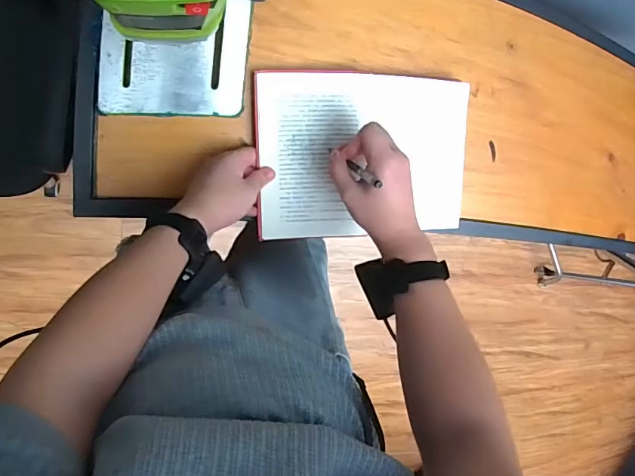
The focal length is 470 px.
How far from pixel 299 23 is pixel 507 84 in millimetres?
330

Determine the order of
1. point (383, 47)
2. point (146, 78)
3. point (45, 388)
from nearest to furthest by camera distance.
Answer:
1. point (45, 388)
2. point (146, 78)
3. point (383, 47)

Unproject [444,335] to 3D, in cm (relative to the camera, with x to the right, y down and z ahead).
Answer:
(12.0, 8.9, 41.7)

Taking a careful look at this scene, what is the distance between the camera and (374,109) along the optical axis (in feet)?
1.866

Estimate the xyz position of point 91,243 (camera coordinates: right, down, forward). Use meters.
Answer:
(-0.799, 0.006, 1.514)

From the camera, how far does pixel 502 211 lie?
2.348 feet

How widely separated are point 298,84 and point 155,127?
0.597ft

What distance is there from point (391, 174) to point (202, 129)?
0.237m

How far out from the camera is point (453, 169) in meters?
0.634

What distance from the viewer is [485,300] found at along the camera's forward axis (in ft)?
6.140

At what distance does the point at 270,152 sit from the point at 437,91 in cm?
24.0

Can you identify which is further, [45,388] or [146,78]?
[146,78]

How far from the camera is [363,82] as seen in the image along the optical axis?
1.848 ft

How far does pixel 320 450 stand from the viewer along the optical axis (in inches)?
12.19

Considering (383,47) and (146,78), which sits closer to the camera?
(146,78)

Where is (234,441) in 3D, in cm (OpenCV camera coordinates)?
(-5.4, 13.3, 28.0)

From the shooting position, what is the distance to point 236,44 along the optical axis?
0.503 m

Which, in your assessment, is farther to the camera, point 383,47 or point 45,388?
point 383,47

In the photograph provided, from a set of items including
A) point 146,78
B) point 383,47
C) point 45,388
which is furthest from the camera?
point 383,47

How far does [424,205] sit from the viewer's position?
0.637m

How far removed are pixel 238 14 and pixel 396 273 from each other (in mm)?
344

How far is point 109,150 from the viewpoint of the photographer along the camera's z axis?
52.7 cm

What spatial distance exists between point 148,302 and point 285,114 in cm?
28.9
